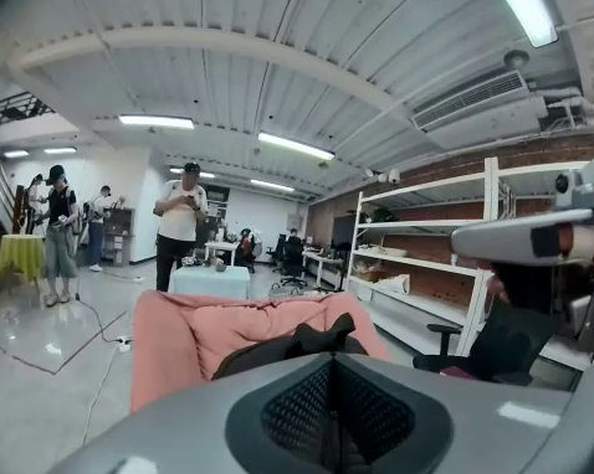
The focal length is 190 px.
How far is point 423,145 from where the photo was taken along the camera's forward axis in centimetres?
245.5

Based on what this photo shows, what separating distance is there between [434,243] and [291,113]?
284.5 centimetres

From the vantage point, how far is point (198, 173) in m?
1.871

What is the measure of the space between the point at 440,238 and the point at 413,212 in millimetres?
658

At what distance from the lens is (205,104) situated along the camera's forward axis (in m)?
2.650

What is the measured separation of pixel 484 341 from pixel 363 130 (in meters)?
3.119

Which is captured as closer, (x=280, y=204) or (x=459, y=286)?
(x=459, y=286)

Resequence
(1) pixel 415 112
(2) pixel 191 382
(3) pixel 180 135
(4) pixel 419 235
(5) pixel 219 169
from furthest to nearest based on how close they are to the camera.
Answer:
(5) pixel 219 169 > (3) pixel 180 135 > (4) pixel 419 235 > (1) pixel 415 112 > (2) pixel 191 382

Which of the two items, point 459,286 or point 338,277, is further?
point 338,277

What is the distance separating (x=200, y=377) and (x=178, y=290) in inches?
49.37

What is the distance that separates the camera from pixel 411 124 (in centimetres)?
193.8

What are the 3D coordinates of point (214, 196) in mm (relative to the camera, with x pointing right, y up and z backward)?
(-2591, 1284, -5807)

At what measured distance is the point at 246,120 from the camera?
307.6 centimetres

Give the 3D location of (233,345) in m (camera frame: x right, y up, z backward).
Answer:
(-0.153, -0.241, -0.382)

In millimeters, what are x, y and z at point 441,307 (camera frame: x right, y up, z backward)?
(1454, -692, -1465)

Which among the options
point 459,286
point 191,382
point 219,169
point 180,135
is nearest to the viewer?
point 191,382

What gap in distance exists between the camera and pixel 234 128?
335.8 centimetres

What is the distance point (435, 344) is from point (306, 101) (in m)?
3.491

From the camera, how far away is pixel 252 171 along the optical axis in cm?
539.2

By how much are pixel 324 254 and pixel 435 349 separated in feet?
11.361

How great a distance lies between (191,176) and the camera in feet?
6.015

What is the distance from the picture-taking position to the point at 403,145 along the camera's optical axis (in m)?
2.746

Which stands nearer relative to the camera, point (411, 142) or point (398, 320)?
point (398, 320)
